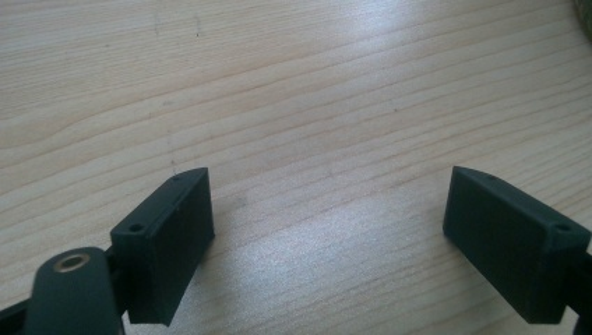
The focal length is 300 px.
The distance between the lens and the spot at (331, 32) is 15 centimetres.
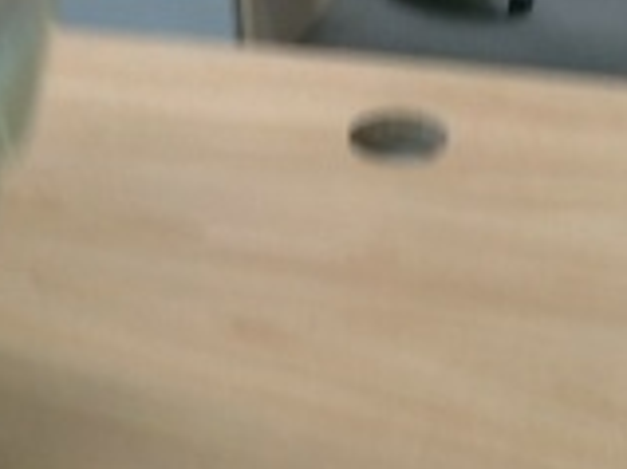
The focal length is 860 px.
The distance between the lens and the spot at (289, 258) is 35 centimetres.
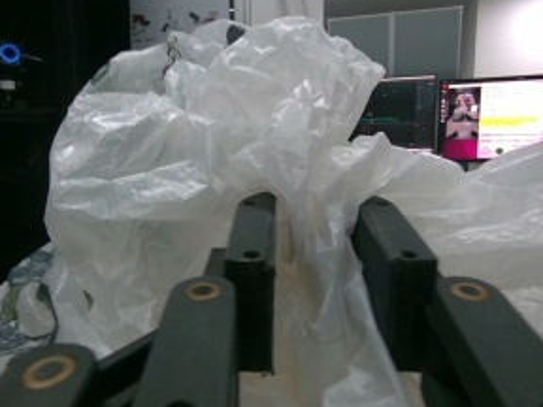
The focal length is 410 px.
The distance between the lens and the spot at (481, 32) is 383 centimetres.
